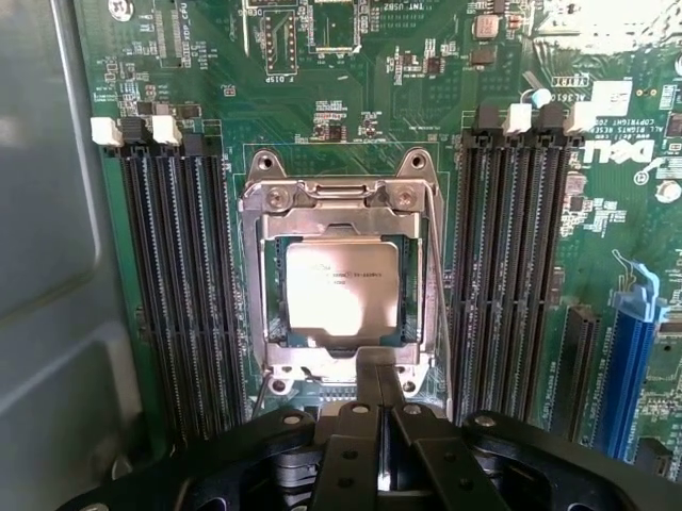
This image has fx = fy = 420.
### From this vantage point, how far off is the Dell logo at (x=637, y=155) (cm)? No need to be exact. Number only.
15

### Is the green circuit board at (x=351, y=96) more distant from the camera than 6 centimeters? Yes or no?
yes

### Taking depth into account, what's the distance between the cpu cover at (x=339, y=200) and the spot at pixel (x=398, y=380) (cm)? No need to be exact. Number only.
7

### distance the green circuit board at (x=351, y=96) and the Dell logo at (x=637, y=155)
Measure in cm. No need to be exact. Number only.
11

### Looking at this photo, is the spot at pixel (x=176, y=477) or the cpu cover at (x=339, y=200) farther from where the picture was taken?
cpu cover at (x=339, y=200)

